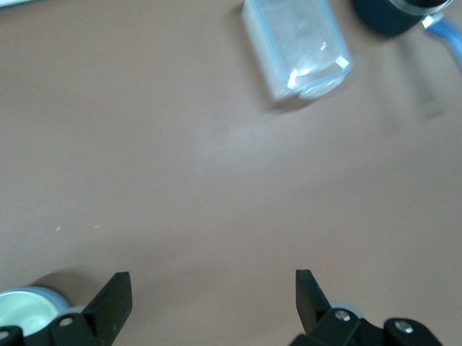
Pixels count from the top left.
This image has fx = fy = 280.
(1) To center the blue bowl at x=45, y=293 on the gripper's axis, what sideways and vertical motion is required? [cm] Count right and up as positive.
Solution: [-25.9, -14.1]
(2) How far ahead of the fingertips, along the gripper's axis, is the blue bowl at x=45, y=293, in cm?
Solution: 22.5
